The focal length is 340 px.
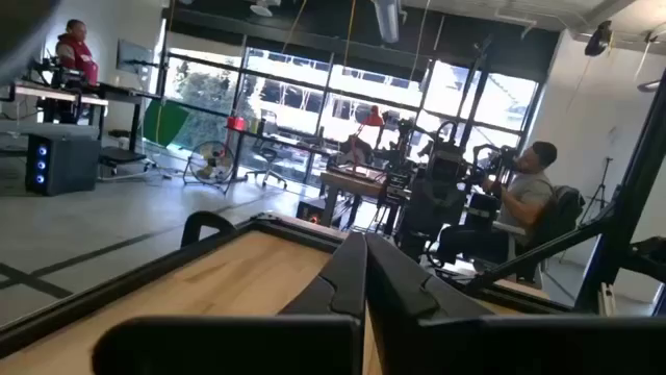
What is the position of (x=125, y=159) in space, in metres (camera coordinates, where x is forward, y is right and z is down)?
(3.586, -2.247, -0.331)

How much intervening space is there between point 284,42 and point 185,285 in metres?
4.277

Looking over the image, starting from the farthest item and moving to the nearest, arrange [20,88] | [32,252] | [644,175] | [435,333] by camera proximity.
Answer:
[20,88]
[32,252]
[644,175]
[435,333]

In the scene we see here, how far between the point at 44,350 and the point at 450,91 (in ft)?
13.405

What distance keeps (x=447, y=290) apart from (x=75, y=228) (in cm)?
296.8

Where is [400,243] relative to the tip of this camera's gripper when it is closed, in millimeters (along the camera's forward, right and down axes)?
(630, 132, 96)

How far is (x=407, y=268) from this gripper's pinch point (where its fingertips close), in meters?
0.031

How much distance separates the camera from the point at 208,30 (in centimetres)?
442.9

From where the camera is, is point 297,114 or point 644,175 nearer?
point 644,175

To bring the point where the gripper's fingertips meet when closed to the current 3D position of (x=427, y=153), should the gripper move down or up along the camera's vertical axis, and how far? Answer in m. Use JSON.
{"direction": "up", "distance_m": 0.091}

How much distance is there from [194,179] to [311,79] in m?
1.954

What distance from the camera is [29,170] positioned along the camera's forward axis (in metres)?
2.777

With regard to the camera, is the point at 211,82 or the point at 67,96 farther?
the point at 211,82

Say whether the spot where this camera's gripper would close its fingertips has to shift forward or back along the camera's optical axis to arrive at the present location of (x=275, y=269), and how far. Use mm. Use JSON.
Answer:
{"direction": "forward", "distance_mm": 514}

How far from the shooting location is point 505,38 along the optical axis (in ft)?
12.467

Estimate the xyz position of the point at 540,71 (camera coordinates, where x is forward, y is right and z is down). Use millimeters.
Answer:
(3739, 2299, -1335)

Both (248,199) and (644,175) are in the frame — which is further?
(248,199)

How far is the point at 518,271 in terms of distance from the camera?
680 mm

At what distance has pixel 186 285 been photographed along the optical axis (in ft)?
1.637

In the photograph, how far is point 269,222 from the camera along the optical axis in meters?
0.823

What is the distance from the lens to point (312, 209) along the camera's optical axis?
263.8 cm

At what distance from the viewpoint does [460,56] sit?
3.899 meters

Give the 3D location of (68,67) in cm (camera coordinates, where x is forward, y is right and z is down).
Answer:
(328.9, -263.3, -121.8)

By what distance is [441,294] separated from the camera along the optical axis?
0.218 feet

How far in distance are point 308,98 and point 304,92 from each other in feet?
0.316

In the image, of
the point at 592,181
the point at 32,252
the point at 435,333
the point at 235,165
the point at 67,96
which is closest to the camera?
the point at 435,333

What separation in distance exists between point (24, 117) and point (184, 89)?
1.819 metres
